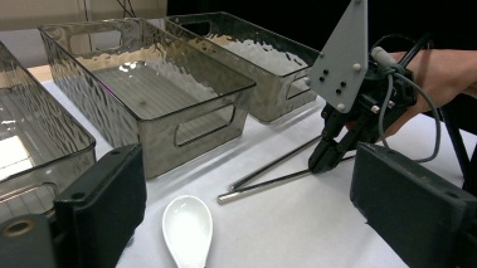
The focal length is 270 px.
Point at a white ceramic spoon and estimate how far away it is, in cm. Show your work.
Location: (188, 229)
Opposite edges: (165, 242), (210, 242)
Size in pixels = 210 - 165 = 45 px
Real size: about 3.7 cm
Distance from the camera = focal length * real size / size in pixels = 270 * 3.7 / 45 = 22.2 cm
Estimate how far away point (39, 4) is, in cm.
126.1
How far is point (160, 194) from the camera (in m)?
0.267
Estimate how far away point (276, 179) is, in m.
0.306
